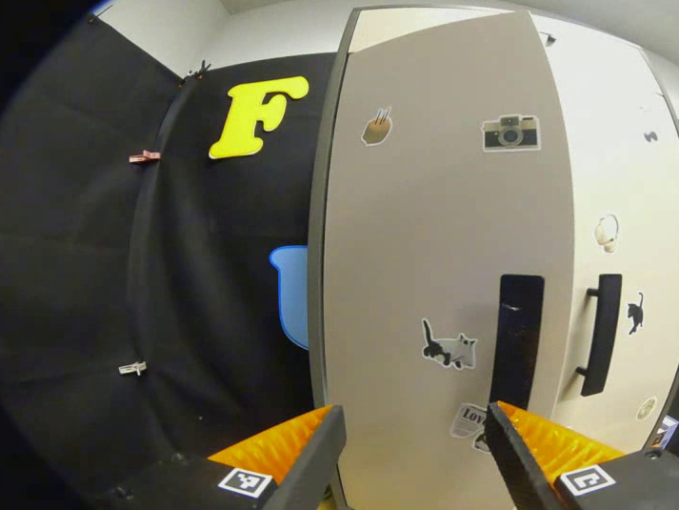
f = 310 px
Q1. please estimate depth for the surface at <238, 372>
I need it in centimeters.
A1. roughly 78.4 centimeters

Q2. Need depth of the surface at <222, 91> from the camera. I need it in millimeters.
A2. roughly 847 millimeters

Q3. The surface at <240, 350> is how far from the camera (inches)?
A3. roughly 31.0 inches

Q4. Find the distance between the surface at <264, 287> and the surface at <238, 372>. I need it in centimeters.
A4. roughly 29.2 centimeters

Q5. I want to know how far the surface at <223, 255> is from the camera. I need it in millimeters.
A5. roughly 803 millimeters

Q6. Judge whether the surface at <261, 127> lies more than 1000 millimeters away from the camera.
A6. no

